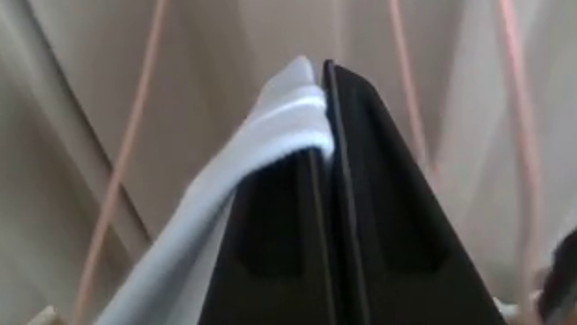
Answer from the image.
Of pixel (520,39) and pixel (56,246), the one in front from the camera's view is pixel (520,39).
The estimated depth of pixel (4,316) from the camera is 110.4 centimeters.
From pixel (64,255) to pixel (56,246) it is 3.0 centimeters.
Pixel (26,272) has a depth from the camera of 99.7 centimeters.
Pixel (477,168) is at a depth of 86.5 centimeters.
